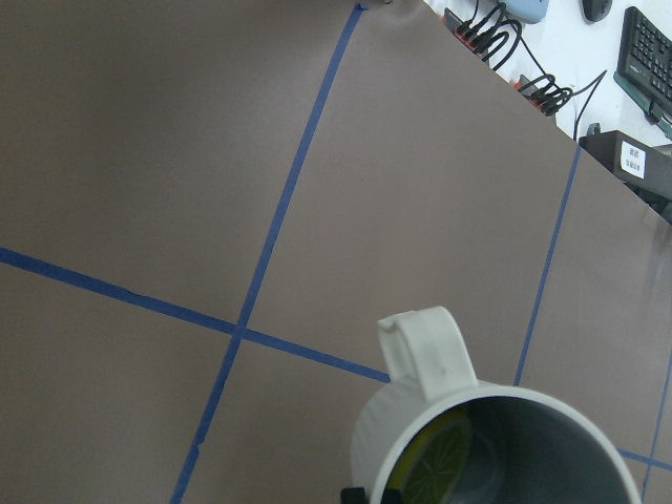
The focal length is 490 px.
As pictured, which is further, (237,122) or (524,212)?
(524,212)

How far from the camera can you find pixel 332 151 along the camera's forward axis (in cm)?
48.9

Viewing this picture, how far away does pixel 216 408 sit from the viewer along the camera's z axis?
0.430m

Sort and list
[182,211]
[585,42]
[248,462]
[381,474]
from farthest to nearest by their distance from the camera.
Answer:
[585,42] > [248,462] > [182,211] > [381,474]

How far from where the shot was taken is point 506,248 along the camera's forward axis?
0.630 m

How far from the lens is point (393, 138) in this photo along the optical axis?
52.9 cm

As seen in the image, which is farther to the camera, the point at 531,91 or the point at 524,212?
the point at 531,91

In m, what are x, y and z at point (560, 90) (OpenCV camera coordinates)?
(0.341, -0.250, 0.744)

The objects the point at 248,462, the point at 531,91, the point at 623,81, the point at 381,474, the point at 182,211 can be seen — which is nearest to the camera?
the point at 381,474

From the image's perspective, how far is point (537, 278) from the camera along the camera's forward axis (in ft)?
2.177

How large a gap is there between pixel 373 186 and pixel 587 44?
64.3 centimetres

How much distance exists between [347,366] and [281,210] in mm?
174

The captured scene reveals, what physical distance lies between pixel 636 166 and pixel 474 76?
0.453 metres

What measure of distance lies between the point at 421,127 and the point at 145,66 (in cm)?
29.5

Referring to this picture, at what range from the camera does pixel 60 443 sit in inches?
14.42

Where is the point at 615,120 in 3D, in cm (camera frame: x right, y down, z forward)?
(54.2, -26.1, 94.5)

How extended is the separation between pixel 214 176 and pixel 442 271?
285 millimetres

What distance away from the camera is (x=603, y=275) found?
747 millimetres

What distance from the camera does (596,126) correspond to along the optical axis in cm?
89.4

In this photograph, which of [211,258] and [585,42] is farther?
[585,42]

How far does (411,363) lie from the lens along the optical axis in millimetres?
211

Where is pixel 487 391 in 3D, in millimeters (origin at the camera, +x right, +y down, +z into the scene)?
(59, 54, 192)

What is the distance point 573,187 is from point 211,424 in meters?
0.583
